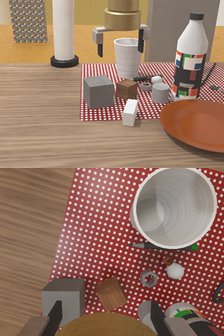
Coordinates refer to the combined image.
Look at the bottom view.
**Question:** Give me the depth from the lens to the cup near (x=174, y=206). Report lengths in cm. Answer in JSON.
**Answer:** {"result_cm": 21.9}

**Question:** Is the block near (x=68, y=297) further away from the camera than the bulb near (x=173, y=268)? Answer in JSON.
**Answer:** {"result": false}

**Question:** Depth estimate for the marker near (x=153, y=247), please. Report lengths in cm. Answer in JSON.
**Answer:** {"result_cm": 25.1}

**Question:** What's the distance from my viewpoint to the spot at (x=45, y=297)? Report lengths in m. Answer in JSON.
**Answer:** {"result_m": 0.210}

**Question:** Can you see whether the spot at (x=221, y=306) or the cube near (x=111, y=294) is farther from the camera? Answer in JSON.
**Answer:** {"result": "spot at (x=221, y=306)"}

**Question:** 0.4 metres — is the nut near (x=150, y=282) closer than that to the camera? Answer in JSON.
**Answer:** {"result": true}

